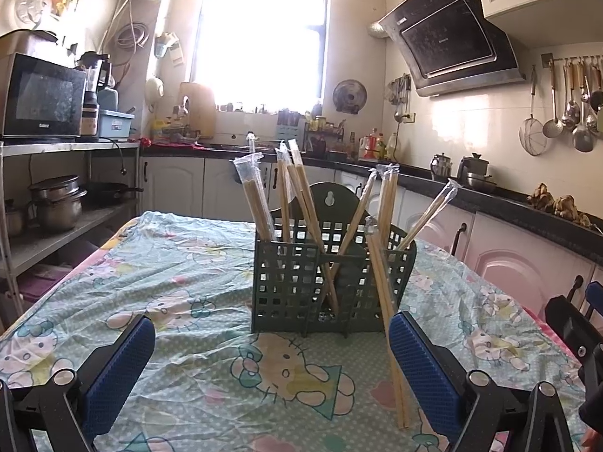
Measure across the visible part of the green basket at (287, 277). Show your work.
Actual size ≈ 11.7 cm
Edge pixels: (254, 259), (368, 258)
Size in the image = √((368 − 254)² + (259 − 258)²) = 114 px
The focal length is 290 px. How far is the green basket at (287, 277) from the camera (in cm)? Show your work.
Depth = focal length × actual size ÷ size in the image = 290 × 11.7 ÷ 114 = 29.8 cm
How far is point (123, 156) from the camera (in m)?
1.566
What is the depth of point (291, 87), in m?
2.153
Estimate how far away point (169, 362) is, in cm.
23.7
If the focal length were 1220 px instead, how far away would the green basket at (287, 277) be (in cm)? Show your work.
Depth = focal length × actual size ÷ size in the image = 1220 × 11.7 ÷ 114 = 125.2 cm
